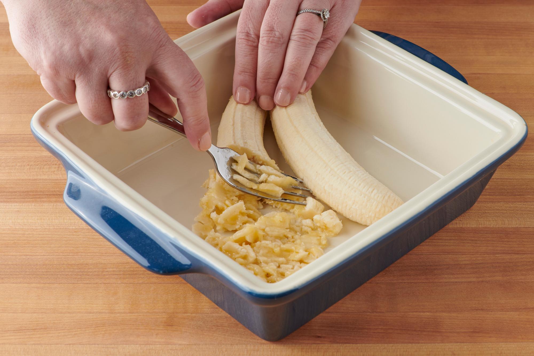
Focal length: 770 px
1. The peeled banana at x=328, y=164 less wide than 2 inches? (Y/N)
Y
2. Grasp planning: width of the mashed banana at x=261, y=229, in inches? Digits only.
2.9
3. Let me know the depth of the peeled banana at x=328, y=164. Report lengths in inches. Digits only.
18.0
